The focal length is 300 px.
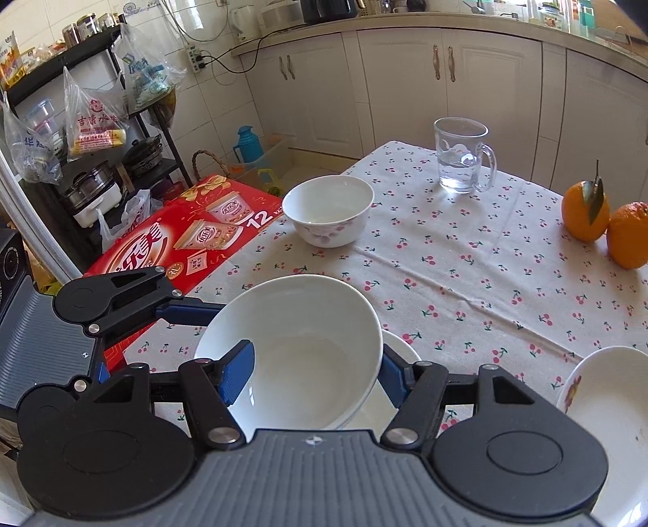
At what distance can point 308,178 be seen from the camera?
1.657 metres

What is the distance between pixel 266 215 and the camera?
50.2 centimetres

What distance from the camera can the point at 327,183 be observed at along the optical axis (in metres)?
0.391

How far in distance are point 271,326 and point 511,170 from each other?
1186 mm

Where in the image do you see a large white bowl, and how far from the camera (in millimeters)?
[308, 357], 171 millimeters

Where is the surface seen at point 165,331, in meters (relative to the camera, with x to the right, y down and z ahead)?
(-0.181, 0.066, 0.336)

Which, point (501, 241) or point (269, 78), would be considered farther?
point (269, 78)

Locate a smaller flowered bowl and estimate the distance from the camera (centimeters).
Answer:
(328, 211), 40.1 centimeters

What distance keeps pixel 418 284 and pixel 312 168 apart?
5.133 feet

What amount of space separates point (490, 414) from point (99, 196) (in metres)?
1.321

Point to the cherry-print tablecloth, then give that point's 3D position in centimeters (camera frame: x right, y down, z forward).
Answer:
(466,284), at (16.3, 0.6, 29.4)

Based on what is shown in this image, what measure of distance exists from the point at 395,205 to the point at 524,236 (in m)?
0.187

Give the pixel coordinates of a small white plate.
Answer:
[405,349]

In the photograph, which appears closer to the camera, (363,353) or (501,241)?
(363,353)

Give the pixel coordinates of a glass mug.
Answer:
[462,158]

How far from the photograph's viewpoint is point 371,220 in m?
0.396

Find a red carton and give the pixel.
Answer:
(178, 243)

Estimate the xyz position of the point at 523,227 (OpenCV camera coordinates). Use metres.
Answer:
(0.282, -0.068, 0.330)

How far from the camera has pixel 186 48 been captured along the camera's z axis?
1.168 m

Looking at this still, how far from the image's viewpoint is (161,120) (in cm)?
105.9

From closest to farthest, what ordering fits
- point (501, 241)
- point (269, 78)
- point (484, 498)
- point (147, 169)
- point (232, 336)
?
point (484, 498), point (232, 336), point (501, 241), point (147, 169), point (269, 78)

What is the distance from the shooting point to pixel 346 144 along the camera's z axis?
1472 millimetres

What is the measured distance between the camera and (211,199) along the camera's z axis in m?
0.591
